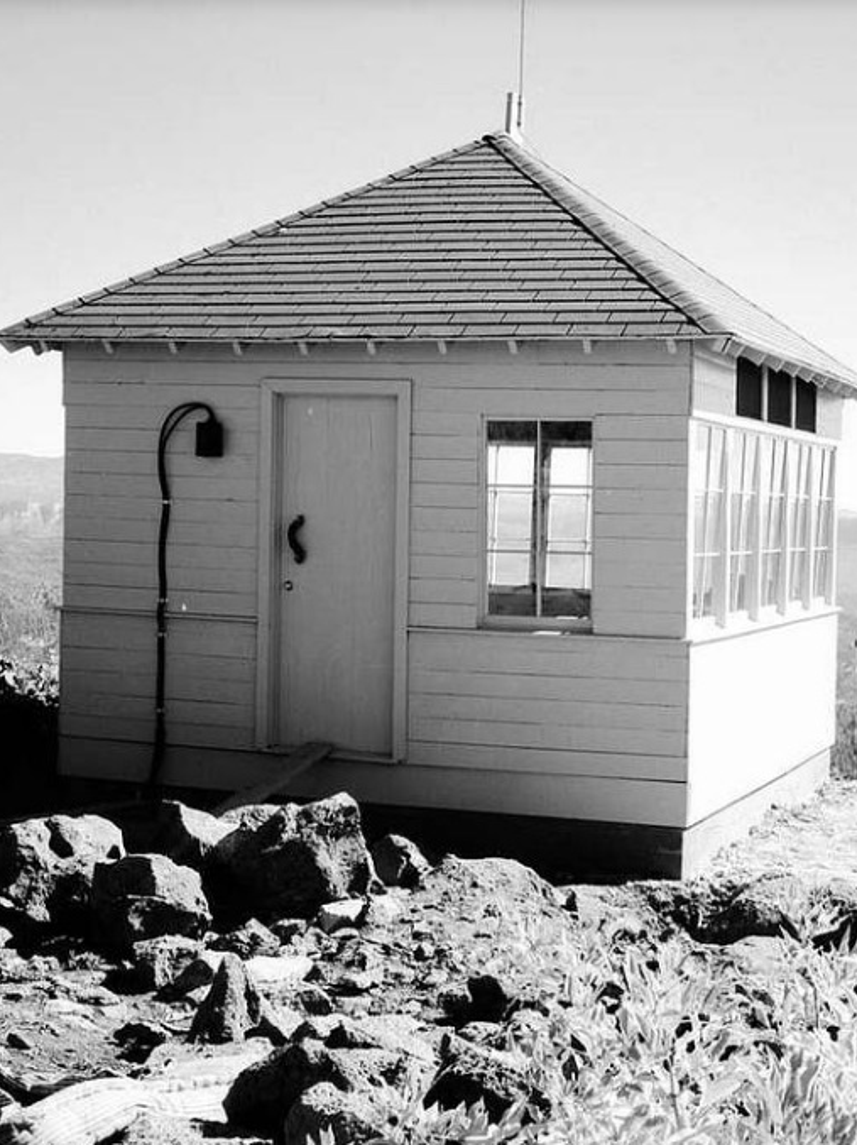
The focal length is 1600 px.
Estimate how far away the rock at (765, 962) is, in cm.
771.3
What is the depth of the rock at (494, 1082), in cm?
498.4
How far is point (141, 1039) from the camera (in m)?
7.28
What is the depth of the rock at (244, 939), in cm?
873.4
